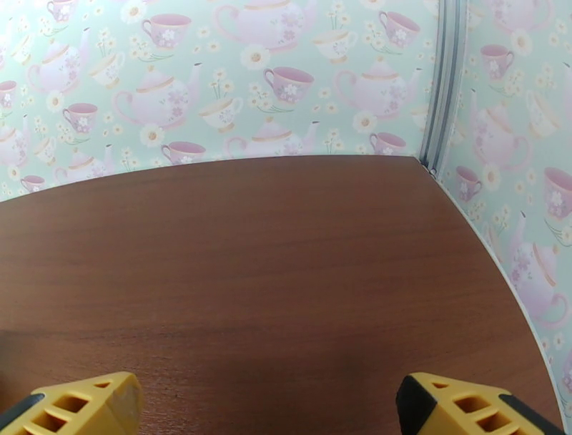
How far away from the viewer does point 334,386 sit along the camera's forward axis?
0.593ft

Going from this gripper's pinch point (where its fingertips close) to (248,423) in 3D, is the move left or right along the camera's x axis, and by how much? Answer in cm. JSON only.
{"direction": "left", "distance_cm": 2.3}

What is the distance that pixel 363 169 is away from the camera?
37.9 centimetres

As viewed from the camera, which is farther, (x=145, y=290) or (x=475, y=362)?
(x=145, y=290)

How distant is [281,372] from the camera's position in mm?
189

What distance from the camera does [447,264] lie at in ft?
0.849

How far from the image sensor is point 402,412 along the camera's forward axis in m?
0.085

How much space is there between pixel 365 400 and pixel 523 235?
279 mm

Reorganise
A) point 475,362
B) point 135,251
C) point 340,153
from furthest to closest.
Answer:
point 340,153
point 135,251
point 475,362

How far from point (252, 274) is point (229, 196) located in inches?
4.58

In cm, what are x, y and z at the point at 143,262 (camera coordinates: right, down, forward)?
(-12.9, 2.4, 25.9)

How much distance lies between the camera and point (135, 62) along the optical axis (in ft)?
1.039

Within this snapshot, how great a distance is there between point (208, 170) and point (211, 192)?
0.170 feet

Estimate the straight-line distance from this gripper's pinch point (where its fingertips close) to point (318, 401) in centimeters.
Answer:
10.4

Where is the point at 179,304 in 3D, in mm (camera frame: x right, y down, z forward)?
(-82, 54, 228)

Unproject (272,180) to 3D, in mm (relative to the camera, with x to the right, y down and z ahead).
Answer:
(-12, -66, 357)

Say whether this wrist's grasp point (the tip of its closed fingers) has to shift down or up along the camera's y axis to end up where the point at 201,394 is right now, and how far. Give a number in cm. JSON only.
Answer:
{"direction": "down", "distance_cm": 5.6}

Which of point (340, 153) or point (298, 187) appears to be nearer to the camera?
point (298, 187)

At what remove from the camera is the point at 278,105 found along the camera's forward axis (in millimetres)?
389

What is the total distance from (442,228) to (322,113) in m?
0.230

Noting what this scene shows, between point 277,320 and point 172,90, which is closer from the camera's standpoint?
point 277,320

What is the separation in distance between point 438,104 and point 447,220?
0.202m

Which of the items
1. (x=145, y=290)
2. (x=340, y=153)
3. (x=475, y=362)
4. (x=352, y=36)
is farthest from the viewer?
(x=340, y=153)

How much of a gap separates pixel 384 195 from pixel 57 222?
16.23 inches

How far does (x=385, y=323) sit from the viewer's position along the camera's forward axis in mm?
216

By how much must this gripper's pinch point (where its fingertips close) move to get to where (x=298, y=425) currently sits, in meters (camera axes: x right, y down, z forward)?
(0.008, 0.069, 0.071)

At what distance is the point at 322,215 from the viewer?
0.310 metres
